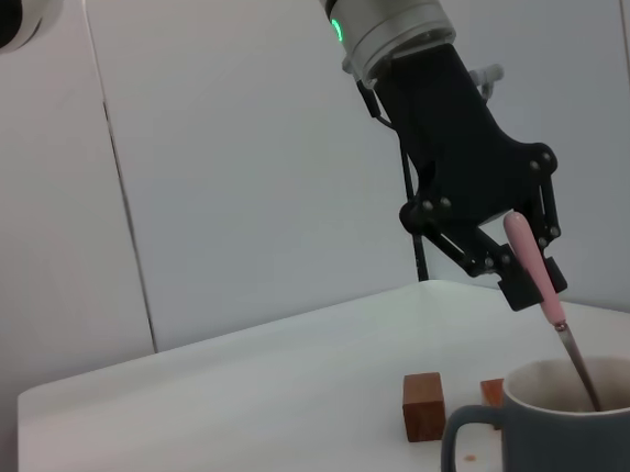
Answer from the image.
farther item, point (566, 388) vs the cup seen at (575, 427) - point (566, 388)
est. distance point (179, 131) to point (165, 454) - 45.4 cm
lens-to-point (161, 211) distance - 86.9 cm
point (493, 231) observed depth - 84.7 cm
